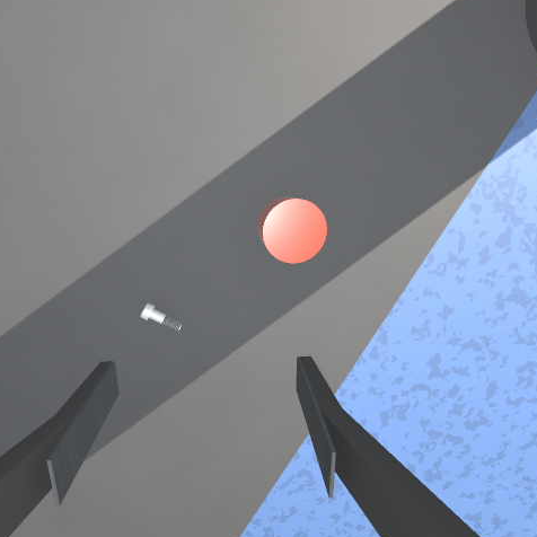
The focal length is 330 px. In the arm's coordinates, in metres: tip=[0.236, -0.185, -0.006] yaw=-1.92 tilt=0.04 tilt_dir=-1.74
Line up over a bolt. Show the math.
Bolt: pixel (159, 317)
Spot straight below the gripper: (212, 291)
Error right in the image ≈ -0.031 m
Error up in the image ≈ -0.012 m
Image right, in the arm's axes = (cos(yaw), sin(yaw)) = (cos(-1.92), sin(-1.92)) = (-0.342, -0.940)
Image up, in the arm's axes = (-sin(yaw), cos(yaw)) = (0.940, -0.342)
Move = error right × image right + error up × image up = -0.031 × (-0.342, -0.940) + (-0.012) × (0.940, -0.342) = (-0.001, 0.033) m
Goal = tip + move = (0.236, -0.185) + (-0.001, 0.033) = (0.235, -0.152) m
Length of the move = √((-0.001)² + 0.033²) = 0.033 m
Already lined up (within 0.02 m)? 0.033 ≥ 0.02, so no
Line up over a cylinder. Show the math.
Cylinder: pixel (292, 229)
Spot straight below the gripper: (212, 291)
Error right in the image ≈ 0.043 m
Error up in the image ≈ 0.039 m
Image right, in the arm's axes = (cos(yaw), sin(yaw)) = (cos(-1.92), sin(-1.92)) = (-0.342, -0.940)
Image up, in the arm's axes = (-sin(yaw), cos(yaw)) = (0.940, -0.342)
Move = error right × image right + error up × image up = 0.043 × (-0.342, -0.940) + 0.039 × (0.940, -0.342) = (0.022, -0.054) m
Goal = tip + move = (0.236, -0.185) + (0.022, -0.054) = (0.258, -0.239) m
Length of the move = √(0.022² + (-0.054)²) = 0.058 m
Already lined up (within 0.02 m)? 0.058 ≥ 0.02, so no
